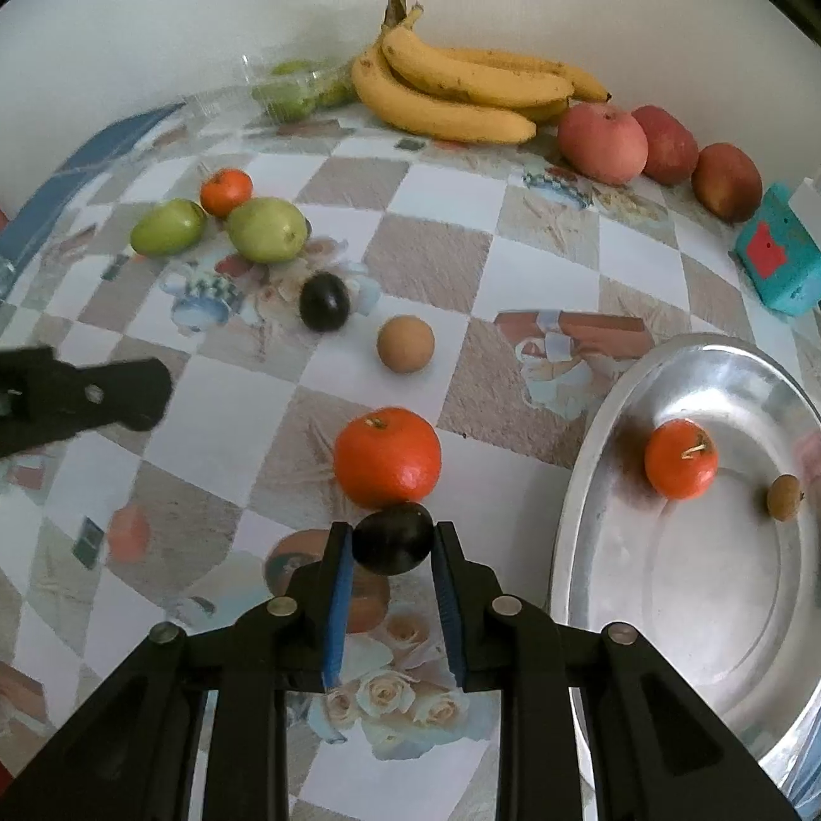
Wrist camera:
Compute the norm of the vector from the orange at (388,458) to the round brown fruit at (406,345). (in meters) Approximately 0.06 meters
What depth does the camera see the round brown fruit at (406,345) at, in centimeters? Approximately 16 centimeters
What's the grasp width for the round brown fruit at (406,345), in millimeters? Approximately 25 millimeters
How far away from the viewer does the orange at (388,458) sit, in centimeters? Approximately 13 centimeters
